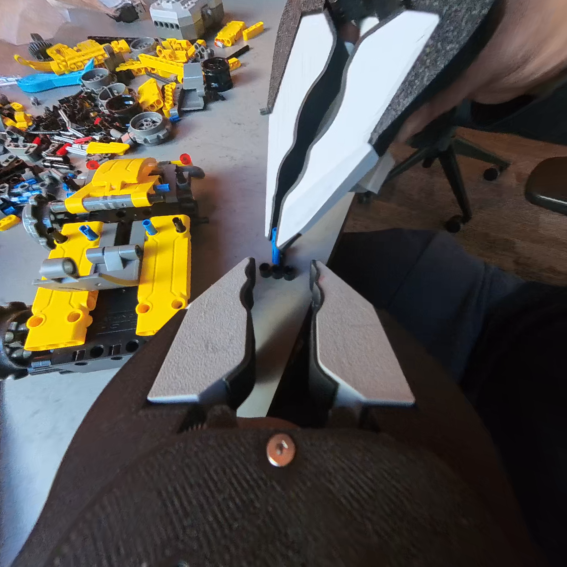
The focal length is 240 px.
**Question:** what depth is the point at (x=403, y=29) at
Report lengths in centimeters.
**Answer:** It's about 8.4cm away.

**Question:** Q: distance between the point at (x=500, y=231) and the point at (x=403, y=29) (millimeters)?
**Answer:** Looks like 1243mm.

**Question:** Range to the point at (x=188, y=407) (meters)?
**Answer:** About 0.062m.

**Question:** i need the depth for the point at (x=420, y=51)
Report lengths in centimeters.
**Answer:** The point at (x=420, y=51) sits about 8.2cm away.

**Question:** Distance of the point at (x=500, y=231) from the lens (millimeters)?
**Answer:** About 980mm.

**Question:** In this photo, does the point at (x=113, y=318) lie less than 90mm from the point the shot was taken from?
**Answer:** No

